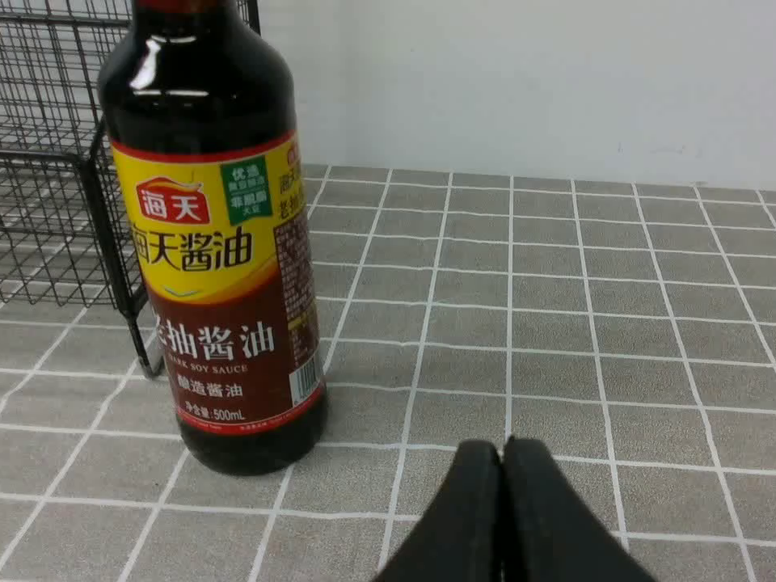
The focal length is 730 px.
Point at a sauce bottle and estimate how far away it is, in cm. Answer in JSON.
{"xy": [194, 78], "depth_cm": 21.7}
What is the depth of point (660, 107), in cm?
55.2
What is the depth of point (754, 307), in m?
0.447
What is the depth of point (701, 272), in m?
0.478
